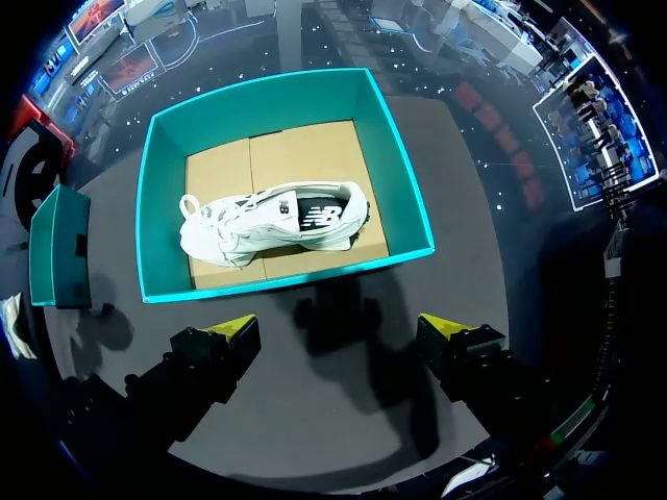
the white shoe at pixel x=272, y=223 distance from lens: 25.9 cm
more remote of point x=445, y=117 and point x=169, y=254: point x=445, y=117
far object point x=193, y=219 vs point x=377, y=400: point x=377, y=400
camera depth of point x=226, y=118: 30.6 cm
point x=260, y=245 depth from viewpoint: 26.5 cm
point x=525, y=236 distance from viewpoint: 43.1 cm
Euclidean point x=193, y=219–the white shoe at pixel x=272, y=223: 13.9 cm
Euclidean distance point x=169, y=254 to point x=226, y=118: 24.7 cm
